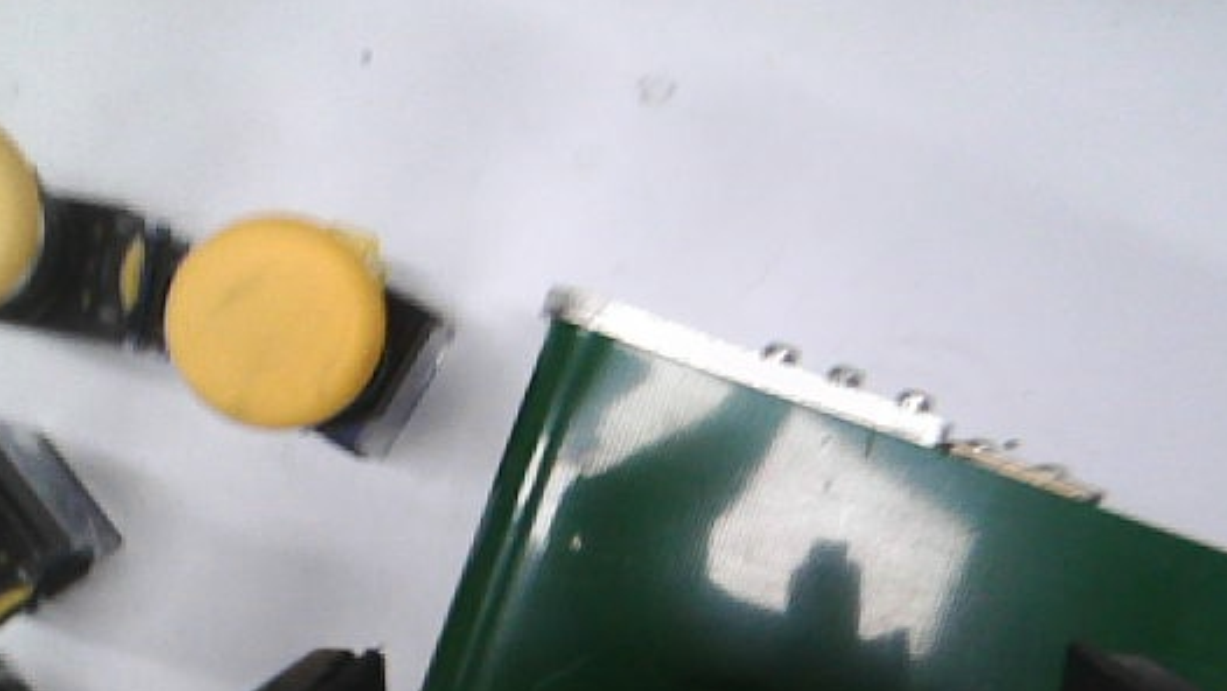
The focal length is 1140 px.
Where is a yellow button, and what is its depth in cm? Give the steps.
Position in the image: (274, 320)
Endpoints: (275, 218), (275, 426)
Span in the image = 426 - 218 = 208 px
Real span ≈ 3.8 cm
Distance = focal length × real span / span in the image = 1140 × 3.8 / 208 = 20.8 cm
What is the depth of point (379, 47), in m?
0.28
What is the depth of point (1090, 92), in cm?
29.1
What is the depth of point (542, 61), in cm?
28.3
